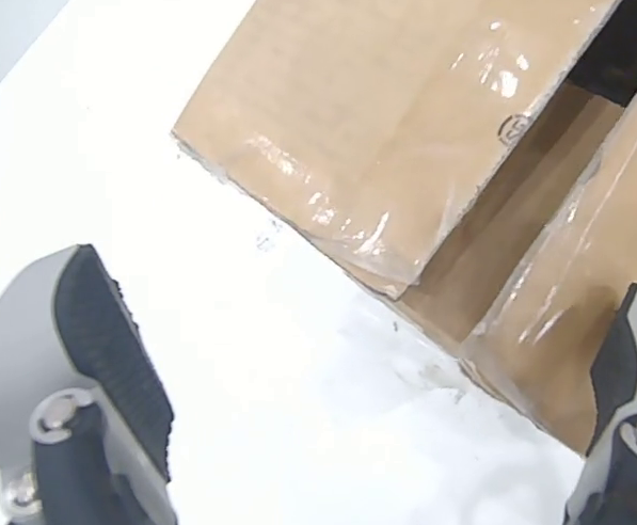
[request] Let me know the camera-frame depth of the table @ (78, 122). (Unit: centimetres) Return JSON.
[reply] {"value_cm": 42.5}
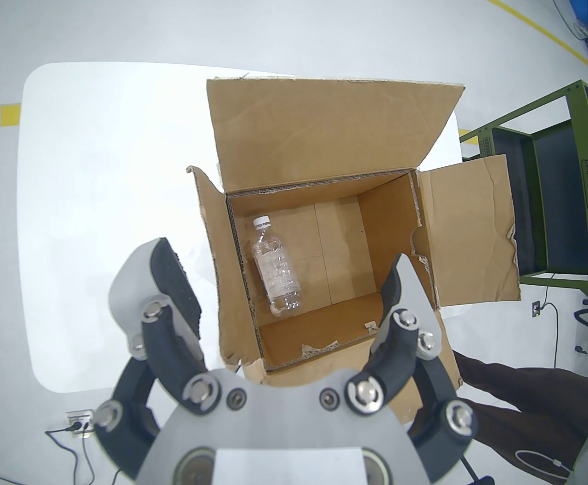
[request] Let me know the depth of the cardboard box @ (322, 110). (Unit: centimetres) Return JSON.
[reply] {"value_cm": 21.9}
